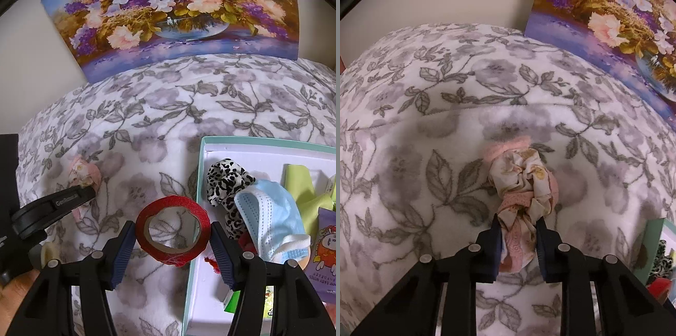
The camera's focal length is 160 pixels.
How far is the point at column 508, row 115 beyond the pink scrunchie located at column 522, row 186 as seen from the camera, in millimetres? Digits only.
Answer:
39
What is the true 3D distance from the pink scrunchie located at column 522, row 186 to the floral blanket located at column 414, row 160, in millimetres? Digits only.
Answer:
110
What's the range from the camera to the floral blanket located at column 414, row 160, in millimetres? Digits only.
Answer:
140
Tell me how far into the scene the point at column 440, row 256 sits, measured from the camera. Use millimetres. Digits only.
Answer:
114
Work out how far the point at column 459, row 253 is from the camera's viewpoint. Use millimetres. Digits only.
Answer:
71
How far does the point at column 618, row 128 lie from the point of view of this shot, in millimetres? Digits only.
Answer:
178
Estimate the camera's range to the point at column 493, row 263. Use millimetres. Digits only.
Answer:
69
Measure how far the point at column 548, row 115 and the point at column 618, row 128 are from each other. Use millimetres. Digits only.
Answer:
111
